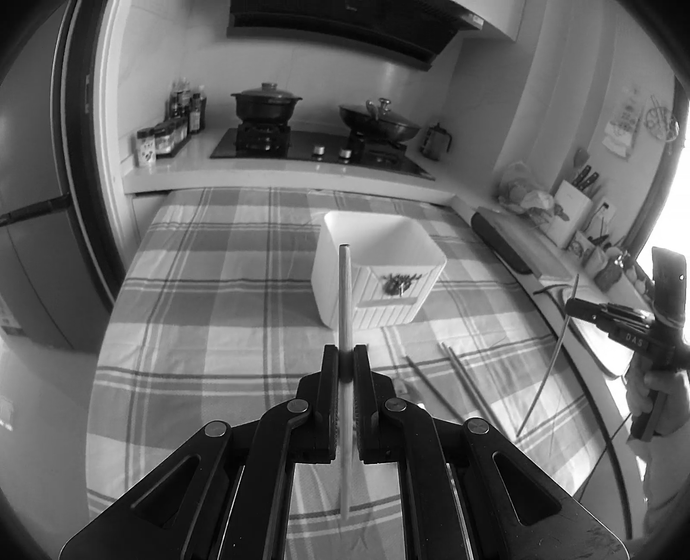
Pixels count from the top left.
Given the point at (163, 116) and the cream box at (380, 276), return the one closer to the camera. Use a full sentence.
Between the point at (163, 116) and the cream box at (380, 276), the one that comes first in depth is the cream box at (380, 276).

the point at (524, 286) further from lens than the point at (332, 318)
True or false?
true

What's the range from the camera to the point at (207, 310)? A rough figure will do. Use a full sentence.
The scene depth at the point at (207, 310) is 14 in.

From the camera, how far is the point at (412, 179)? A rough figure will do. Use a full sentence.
The point at (412, 179) lies at roughly 32 in from the camera.

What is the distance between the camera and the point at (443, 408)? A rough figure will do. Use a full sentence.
The range from the camera to the point at (443, 408) is 13 in.

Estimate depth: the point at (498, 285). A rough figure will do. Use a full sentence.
The distance from the camera to the point at (498, 285) is 23 in.

